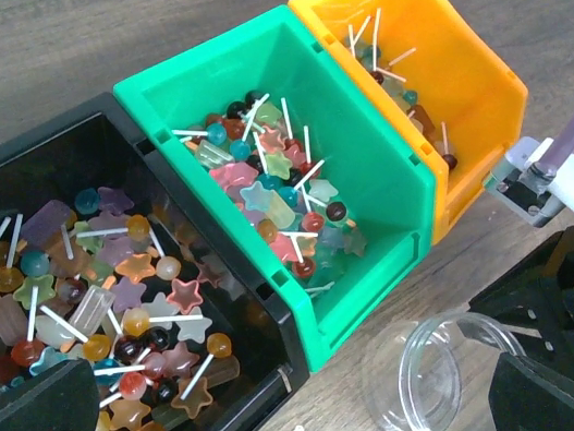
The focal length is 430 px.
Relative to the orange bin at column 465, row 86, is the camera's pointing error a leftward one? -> yes
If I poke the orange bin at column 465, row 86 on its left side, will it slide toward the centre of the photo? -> no
